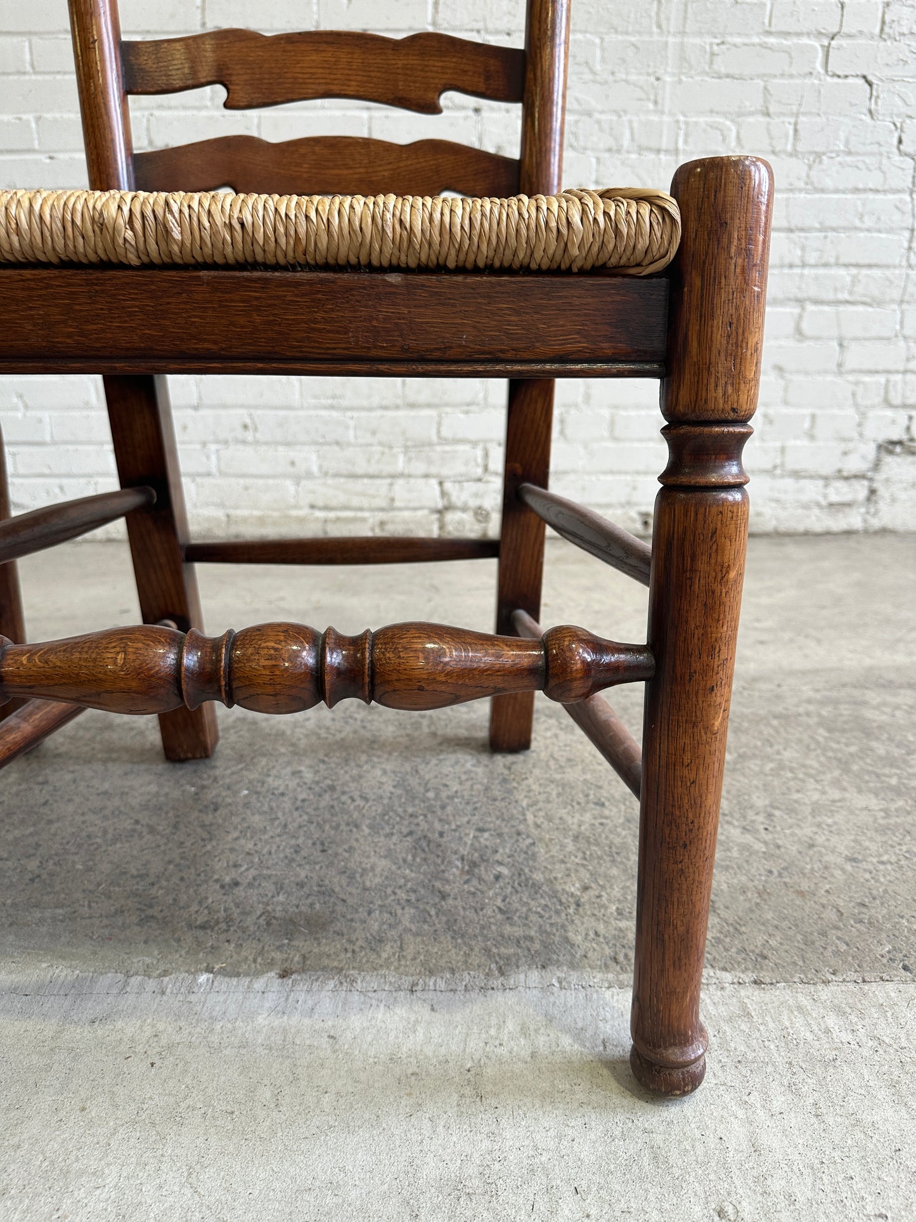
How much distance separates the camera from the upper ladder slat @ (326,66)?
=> 878 millimetres
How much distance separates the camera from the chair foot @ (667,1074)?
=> 644 millimetres
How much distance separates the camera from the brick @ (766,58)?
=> 1831 millimetres
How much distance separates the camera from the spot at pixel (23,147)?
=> 1795 millimetres
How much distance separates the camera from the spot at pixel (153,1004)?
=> 716 millimetres
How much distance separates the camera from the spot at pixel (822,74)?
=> 1851 millimetres
